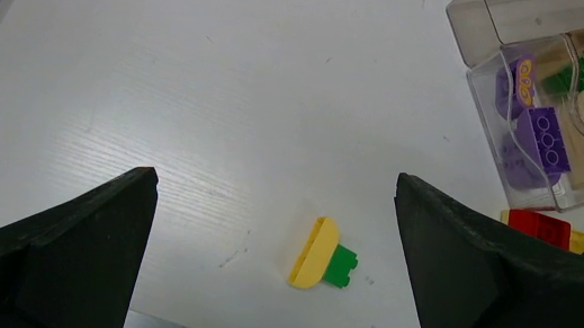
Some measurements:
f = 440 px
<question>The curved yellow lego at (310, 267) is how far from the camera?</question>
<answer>36.1 centimetres</answer>
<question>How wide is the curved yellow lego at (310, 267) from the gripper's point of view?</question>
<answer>2.3 centimetres</answer>
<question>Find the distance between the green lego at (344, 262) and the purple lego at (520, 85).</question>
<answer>25.1 centimetres</answer>
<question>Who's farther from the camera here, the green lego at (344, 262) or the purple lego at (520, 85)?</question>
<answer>the purple lego</answer>
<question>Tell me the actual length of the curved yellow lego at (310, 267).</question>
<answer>6.0 centimetres</answer>
